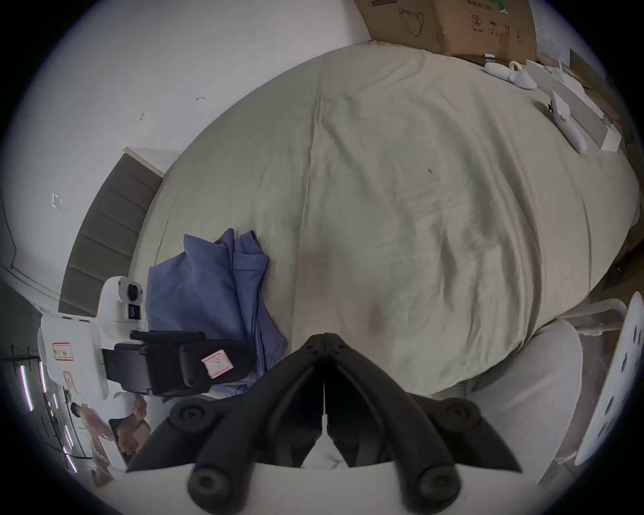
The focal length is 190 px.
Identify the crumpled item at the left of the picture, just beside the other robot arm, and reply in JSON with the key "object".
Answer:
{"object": "folded blue cloth"}
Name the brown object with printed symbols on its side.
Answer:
a cardboard box
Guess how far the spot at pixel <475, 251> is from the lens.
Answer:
Close to 4.8 in.
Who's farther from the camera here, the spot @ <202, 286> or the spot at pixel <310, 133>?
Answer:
The spot at pixel <310, 133>.
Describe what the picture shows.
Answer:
A robot's black gripper points toward a bed covered with a pale green sheet, with a crumpled blue cloth and another robot arm on the left and cardboard boxes at the far side.
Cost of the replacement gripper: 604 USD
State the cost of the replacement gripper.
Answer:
604 USD
